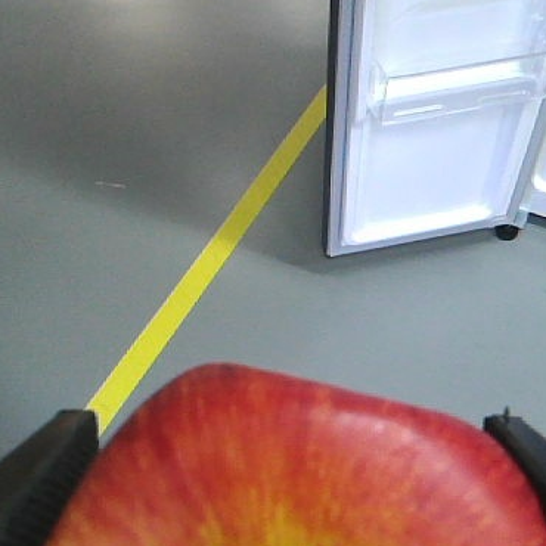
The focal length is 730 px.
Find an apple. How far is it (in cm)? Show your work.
Position in the image: (267, 517)
Edges: (64, 512), (542, 512)
Size in pixels = 542 - 64 = 478 px
Physical size ≈ 5.9 cm
Depth = focal length × physical size / size in pixels = 730 × 5.9 / 478 = 9.0 cm
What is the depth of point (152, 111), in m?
1.798
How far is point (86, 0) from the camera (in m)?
2.141
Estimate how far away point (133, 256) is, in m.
1.487
